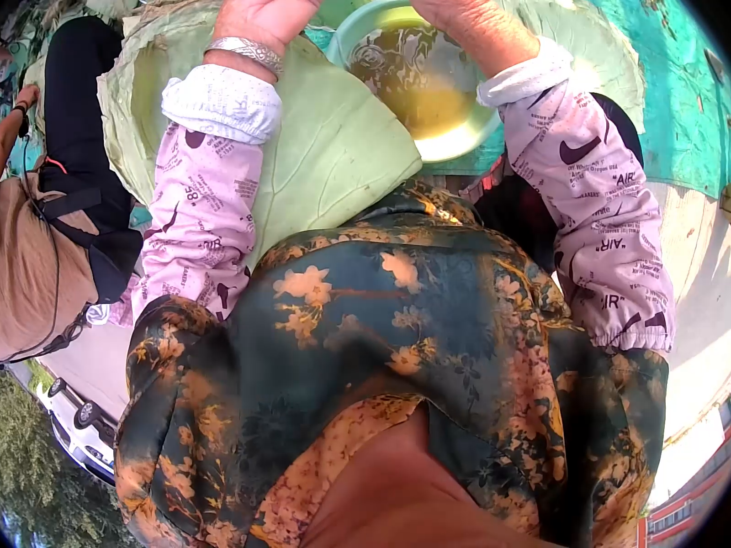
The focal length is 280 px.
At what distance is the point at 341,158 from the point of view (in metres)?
0.266

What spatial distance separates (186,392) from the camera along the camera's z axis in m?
0.125

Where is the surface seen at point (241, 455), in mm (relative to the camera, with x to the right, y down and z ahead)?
(-62, 95, 112)

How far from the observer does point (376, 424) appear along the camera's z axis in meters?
0.119

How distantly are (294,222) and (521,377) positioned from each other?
0.257 m

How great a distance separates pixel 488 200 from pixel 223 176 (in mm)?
297

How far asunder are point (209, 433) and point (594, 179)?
304 mm

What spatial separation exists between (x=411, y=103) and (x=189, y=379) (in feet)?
1.995

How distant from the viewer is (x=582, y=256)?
0.169 metres

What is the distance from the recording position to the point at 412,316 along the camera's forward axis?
7.04 inches

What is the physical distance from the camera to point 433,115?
0.510 metres

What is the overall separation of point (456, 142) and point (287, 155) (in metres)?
0.371

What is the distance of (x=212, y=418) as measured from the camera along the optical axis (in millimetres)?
137

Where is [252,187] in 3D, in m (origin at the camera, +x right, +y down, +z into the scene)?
(-0.099, -0.077, 0.225)

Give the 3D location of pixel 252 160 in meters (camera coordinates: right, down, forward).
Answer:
(-0.090, -0.092, 0.200)

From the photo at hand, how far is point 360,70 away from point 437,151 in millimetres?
233

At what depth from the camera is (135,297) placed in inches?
7.03

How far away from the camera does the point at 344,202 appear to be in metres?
0.276
